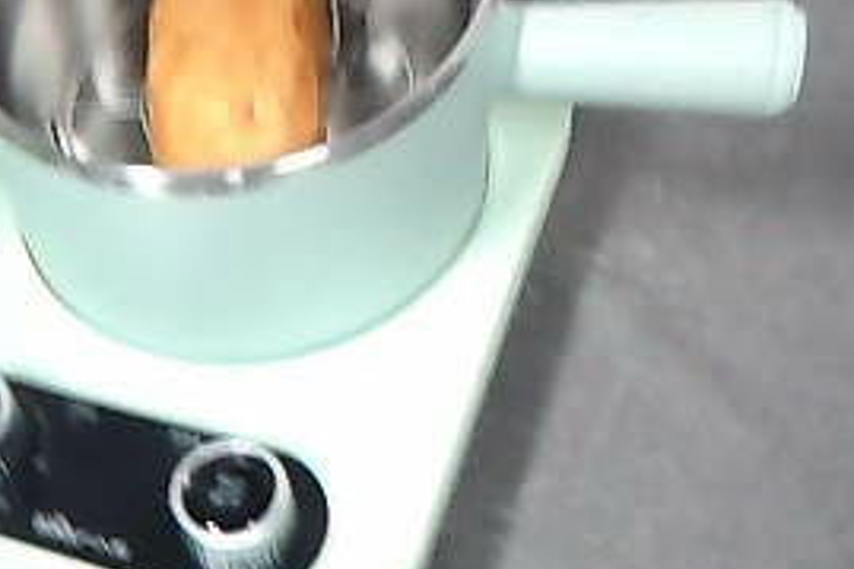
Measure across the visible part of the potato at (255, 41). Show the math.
Physical span ≈ 5.1 cm
Opposite edges: (147, 41), (331, 41)
Span in pixels = 331 − 147 = 184 px
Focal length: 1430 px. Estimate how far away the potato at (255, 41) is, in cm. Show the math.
Distance from the camera = focal length × physical span / span in pixels = 1430 × 5.1 / 184 = 39.6 cm
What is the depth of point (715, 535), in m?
0.441
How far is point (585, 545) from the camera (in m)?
0.444
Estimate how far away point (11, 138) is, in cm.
37.4
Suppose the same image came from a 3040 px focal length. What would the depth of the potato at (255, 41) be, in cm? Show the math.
Distance from the camera = focal length × physical span / span in pixels = 3040 × 5.1 / 184 = 84.3 cm
